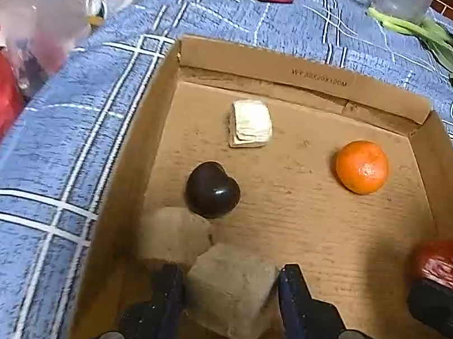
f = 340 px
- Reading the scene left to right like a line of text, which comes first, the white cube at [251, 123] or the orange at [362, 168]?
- the white cube
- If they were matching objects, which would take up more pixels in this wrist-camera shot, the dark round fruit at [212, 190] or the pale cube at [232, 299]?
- the pale cube
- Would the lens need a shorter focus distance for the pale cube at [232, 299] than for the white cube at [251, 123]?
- yes
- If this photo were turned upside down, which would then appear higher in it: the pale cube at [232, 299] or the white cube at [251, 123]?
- the pale cube
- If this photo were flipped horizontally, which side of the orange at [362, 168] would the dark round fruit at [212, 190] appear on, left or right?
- right
